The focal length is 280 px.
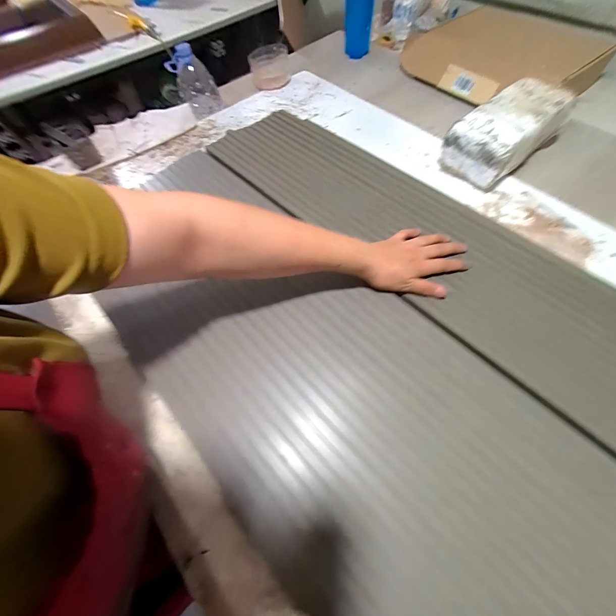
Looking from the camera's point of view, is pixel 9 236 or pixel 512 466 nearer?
pixel 9 236

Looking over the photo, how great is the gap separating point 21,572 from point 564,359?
50.1cm

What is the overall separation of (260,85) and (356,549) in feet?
3.602

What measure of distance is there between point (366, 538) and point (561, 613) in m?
0.165

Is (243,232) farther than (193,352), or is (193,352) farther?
(193,352)

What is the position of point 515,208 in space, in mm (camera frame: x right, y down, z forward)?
(396, -189, 537)

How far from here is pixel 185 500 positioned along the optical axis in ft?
1.093

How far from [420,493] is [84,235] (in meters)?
0.364

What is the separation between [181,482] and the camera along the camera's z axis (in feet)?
1.123

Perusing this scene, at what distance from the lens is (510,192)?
0.558 m

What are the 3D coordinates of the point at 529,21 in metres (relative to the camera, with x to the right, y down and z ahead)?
(0.599, -0.773, 0.762)

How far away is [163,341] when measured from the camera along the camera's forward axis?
0.366 m

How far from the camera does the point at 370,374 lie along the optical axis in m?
0.340

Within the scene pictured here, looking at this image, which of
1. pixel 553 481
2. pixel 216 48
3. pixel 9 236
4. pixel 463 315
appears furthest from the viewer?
pixel 216 48

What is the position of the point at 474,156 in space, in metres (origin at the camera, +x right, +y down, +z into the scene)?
(0.307, -0.280, 0.520)

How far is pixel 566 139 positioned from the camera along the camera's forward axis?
0.602 m

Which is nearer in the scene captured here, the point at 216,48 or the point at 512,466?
the point at 512,466

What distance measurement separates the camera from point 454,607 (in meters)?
0.239

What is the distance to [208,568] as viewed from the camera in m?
0.303

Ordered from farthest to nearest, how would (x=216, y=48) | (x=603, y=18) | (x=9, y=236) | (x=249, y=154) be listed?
(x=216, y=48) → (x=603, y=18) → (x=249, y=154) → (x=9, y=236)

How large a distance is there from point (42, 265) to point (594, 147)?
92.3cm

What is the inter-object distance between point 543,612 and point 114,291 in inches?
22.51

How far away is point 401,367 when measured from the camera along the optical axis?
13.37 inches
